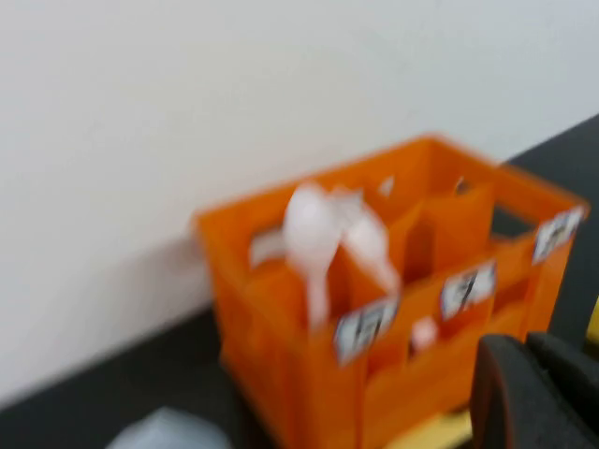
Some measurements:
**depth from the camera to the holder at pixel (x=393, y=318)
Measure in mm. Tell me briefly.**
Looks like 279 mm.

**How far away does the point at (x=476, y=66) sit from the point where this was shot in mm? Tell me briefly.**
I'd say 529 mm.

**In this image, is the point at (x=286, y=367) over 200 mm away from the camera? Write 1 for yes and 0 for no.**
1

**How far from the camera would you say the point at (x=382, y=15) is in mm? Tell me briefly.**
It's roughly 431 mm from the lens.

